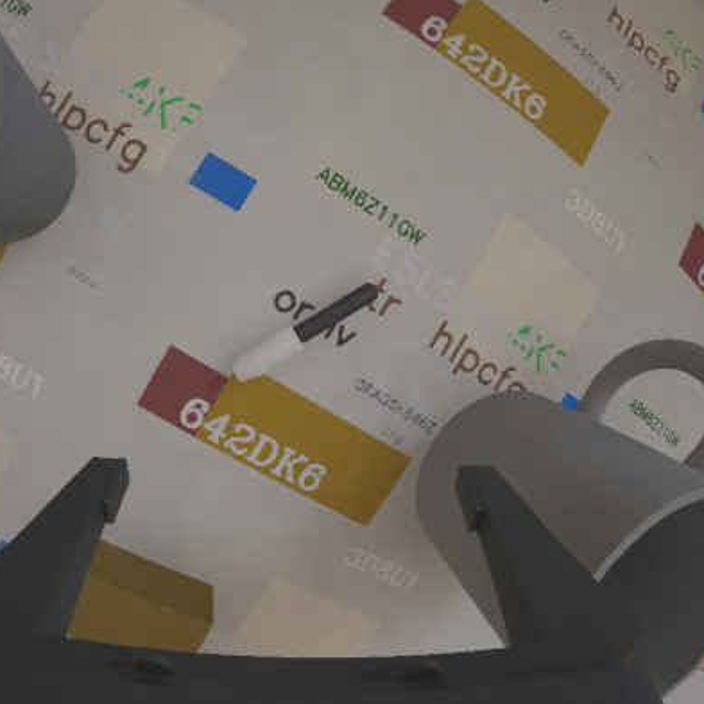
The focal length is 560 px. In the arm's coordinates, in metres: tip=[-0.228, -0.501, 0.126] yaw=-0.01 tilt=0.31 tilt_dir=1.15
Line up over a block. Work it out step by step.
Block: at (140, 604)
Where the gripper would land: (266, 391)
Offset right in the picture ≈ -0.043 m
Offset up in the picture ≈ -0.066 m
Picture right, in the arm's axes = (cos(yaw), sin(yaw)) = (cos(-0.01), sin(-0.01)) = (1.000, -0.010)
Picture up, in the arm's axes = (-sin(yaw), cos(yaw)) = (0.010, 1.000)
Move = offset right × picture right + offset up × picture up = -0.043 × (1.000, -0.010) + (-0.066) × (0.010, 1.000) = (-0.044, -0.066) m
Goal = tip + move = (-0.228, -0.501) + (-0.044, -0.066) = (-0.272, -0.567) m
Length of the move = √((-0.044)² + (-0.066)²) = 0.079 m
Already lined up (within 0.02 m)? 0.079 ≥ 0.02, so no
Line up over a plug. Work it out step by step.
Plug: at (303, 332)
Where the gripper would land: (266, 391)
Offset right in the picture ≈ 0.012 m
Offset up in the picture ≈ 0.022 m
Picture right, in the arm's axes = (cos(yaw), sin(yaw)) = (cos(-0.01), sin(-0.01)) = (1.000, -0.010)
Picture up, in the arm's axes = (-sin(yaw), cos(yaw)) = (0.010, 1.000)
Move = offset right × picture right + offset up × picture up = 0.012 × (1.000, -0.010) + 0.022 × (0.010, 1.000) = (0.012, 0.022) m
Goal = tip + move = (-0.228, -0.501) + (0.012, 0.022) = (-0.216, -0.479) m
Length of the move = √(0.012² + 0.022²) = 0.025 m
Already lined up (within 0.02 m)? 0.025 ≥ 0.02, so no
